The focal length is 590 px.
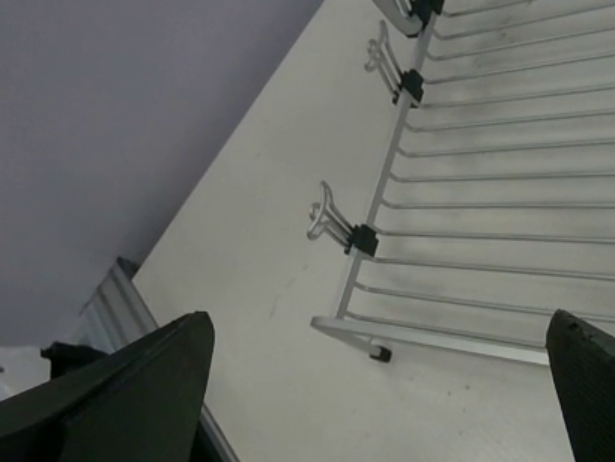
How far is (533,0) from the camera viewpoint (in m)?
0.520

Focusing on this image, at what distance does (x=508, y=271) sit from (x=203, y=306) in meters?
0.366

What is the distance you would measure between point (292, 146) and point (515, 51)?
0.272 metres

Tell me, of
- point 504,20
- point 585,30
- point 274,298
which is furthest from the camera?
point 274,298

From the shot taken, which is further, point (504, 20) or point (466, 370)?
point (504, 20)

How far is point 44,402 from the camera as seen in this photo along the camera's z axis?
93 mm

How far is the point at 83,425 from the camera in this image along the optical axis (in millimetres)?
90

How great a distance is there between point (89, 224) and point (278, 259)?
307 millimetres

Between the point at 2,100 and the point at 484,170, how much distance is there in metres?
0.526

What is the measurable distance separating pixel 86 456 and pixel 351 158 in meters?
0.531

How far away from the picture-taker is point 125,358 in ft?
0.368

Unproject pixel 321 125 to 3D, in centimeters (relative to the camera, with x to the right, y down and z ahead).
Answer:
(1.6, -11.7, 66.4)

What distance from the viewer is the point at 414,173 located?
1.756ft

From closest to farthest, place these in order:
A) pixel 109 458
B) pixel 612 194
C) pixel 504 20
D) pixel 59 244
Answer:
pixel 109 458
pixel 612 194
pixel 504 20
pixel 59 244

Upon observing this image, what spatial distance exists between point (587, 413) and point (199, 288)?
0.608m

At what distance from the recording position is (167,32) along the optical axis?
73.6 centimetres

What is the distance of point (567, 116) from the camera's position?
1.459 ft

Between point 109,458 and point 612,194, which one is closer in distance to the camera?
point 109,458

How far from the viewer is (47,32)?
0.676m

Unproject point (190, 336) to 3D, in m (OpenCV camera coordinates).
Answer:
(-0.026, 0.024, 0.136)

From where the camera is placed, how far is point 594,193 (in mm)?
405

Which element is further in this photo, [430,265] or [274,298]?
[274,298]

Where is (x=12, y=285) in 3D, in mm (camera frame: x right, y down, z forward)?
(-364, 68, 782)
